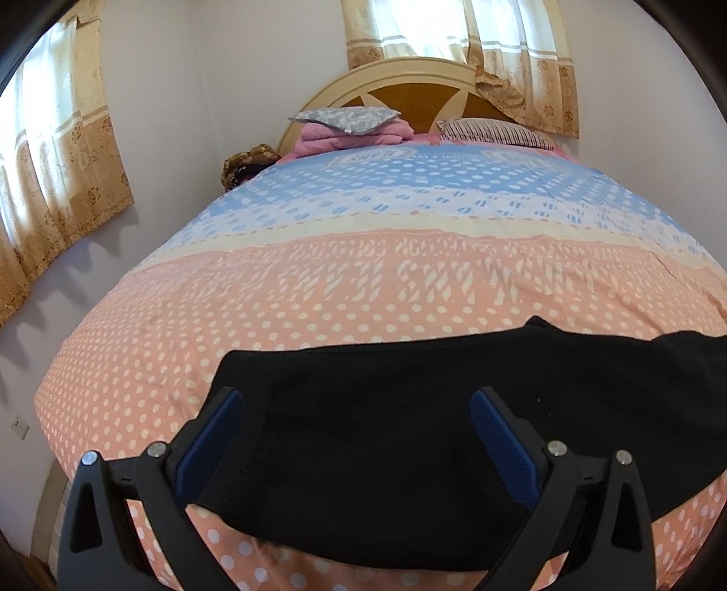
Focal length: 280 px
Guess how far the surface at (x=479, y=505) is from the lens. 108 millimeters
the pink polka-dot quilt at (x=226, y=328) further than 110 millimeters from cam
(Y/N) Y
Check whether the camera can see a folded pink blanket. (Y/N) Y
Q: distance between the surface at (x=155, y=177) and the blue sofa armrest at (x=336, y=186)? The camera can't see the blue sofa armrest from here.
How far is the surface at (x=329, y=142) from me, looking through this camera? 1136 millimeters
